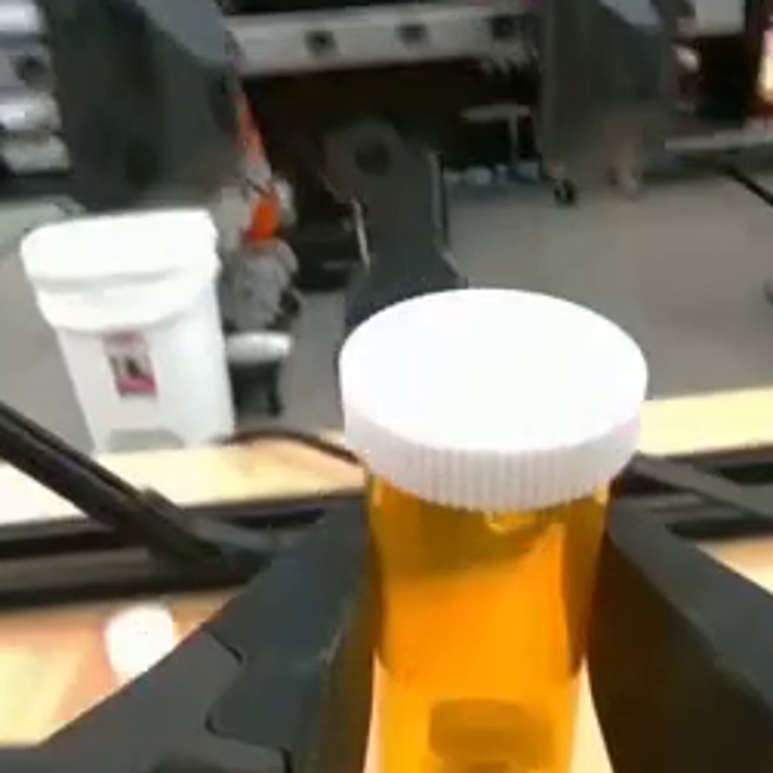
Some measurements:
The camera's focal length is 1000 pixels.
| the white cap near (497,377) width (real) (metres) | 0.025 |
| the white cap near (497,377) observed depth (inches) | 3.3 |
